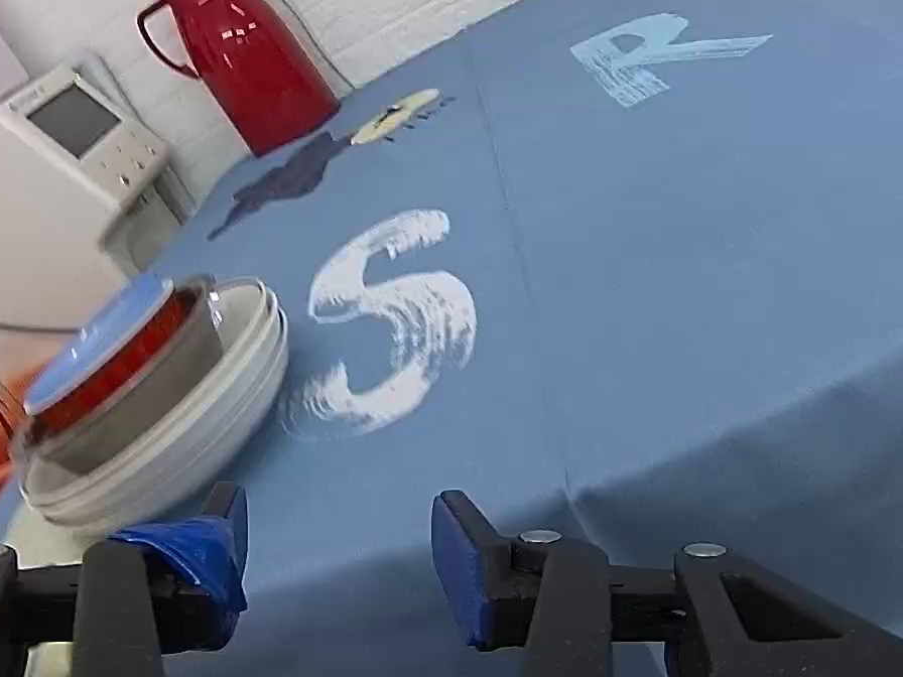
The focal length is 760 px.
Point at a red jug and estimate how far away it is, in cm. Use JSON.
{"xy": [243, 49], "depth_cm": 91.5}
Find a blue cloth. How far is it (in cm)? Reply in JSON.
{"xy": [769, 313], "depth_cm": 23.3}
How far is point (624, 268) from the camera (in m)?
0.308
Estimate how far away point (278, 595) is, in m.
0.270
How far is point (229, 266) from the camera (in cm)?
64.9
